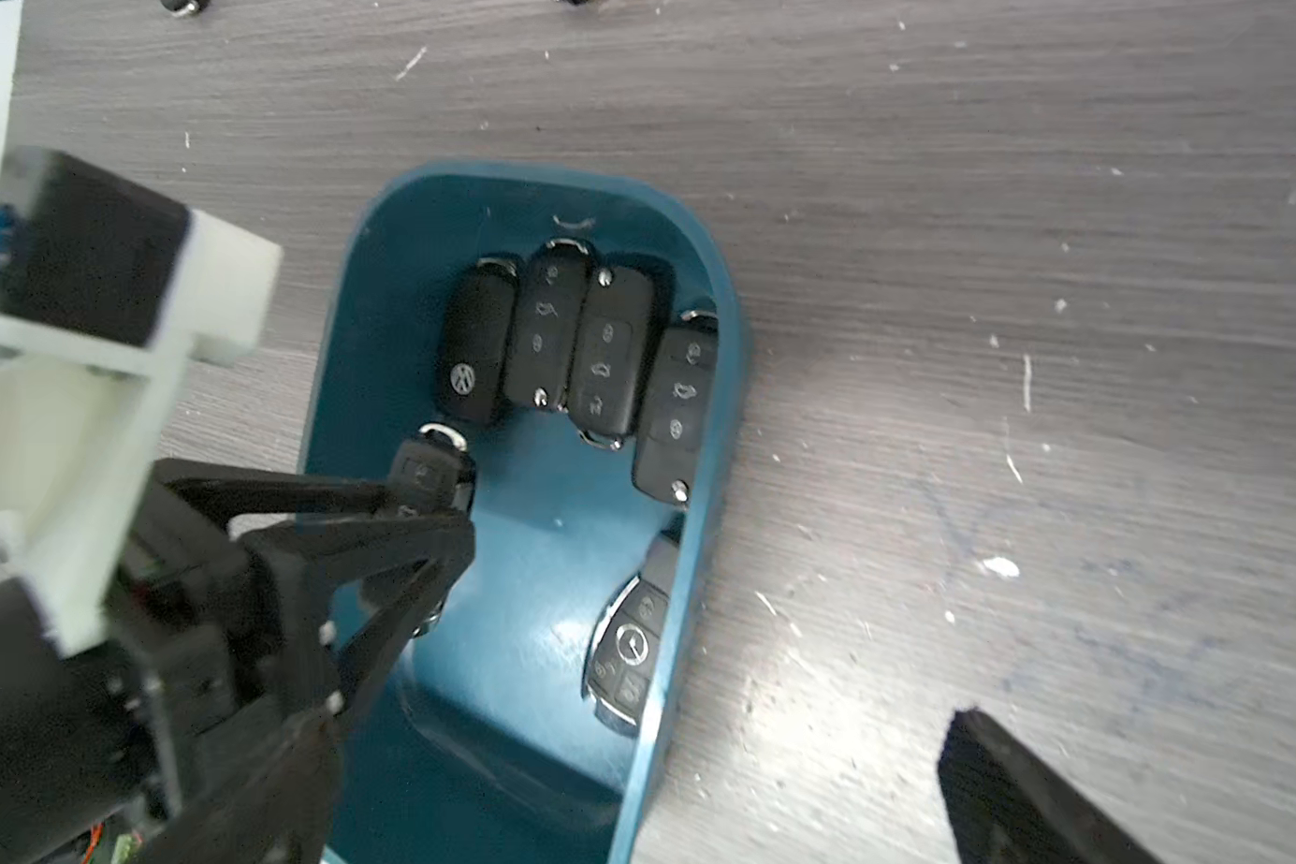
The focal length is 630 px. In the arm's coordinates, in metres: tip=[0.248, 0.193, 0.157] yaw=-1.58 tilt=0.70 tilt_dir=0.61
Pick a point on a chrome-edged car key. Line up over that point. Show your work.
Chrome-edged car key: at (632, 624)
Where the gripper would land: (843, 567)
Offset right in the picture ≈ -0.075 m
Offset up in the picture ≈ -0.024 m
Picture right, in the arm's axes = (cos(yaw), sin(yaw)) = (cos(-1.58), sin(-1.58)) = (-0.009, -1.000)
Picture up, in the arm's axes = (-sin(yaw), cos(yaw)) = (1.000, -0.009)
Move = offset right × picture right + offset up × picture up = -0.075 × (-0.009, -1.000) + (-0.024) × (1.000, -0.009) = (-0.023, 0.075) m
New position = tip + move = (0.248, 0.193) + (-0.023, 0.075) = (0.225, 0.268) m
Length of the move = √((-0.023)² + 0.075²) = 0.078 m
Already lined up (within 0.02 m)? 0.078 ≥ 0.02, so no
